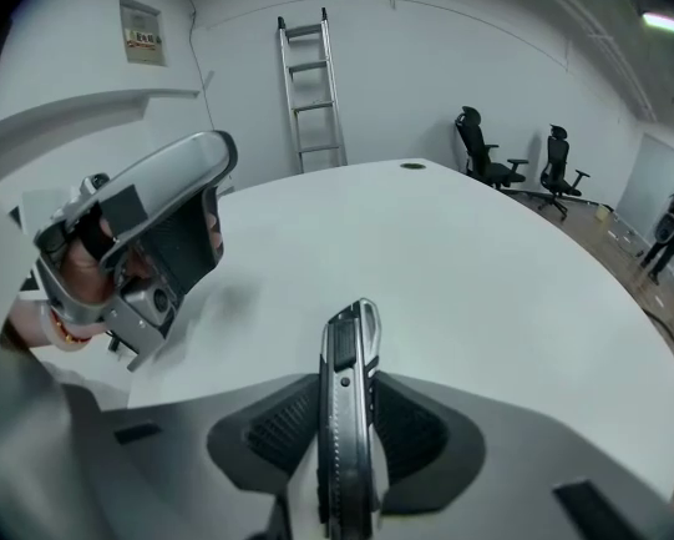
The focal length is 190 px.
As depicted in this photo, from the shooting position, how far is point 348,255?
0.201 meters

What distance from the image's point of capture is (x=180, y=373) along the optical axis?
0.118m

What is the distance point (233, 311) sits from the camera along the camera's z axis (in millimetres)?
163

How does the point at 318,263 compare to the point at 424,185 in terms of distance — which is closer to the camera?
the point at 318,263

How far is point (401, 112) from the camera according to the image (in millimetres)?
1493

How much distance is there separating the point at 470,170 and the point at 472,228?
2248 millimetres

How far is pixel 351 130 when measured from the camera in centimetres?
159.6

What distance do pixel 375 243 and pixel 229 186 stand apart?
2.028 meters

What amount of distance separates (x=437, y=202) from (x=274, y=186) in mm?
365

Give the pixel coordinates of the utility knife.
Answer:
(353, 339)

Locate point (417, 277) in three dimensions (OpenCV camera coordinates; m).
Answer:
(0.075, 0.006, 0.165)

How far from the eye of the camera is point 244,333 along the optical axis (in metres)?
0.143

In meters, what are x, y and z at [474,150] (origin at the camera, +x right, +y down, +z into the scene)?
(1.344, -1.218, 1.445)

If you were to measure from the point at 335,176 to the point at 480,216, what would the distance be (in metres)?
0.319

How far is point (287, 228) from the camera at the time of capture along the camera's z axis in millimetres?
261

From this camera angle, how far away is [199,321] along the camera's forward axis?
0.522 ft

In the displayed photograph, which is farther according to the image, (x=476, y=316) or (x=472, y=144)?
(x=472, y=144)

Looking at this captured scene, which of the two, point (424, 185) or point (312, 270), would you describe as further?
point (424, 185)
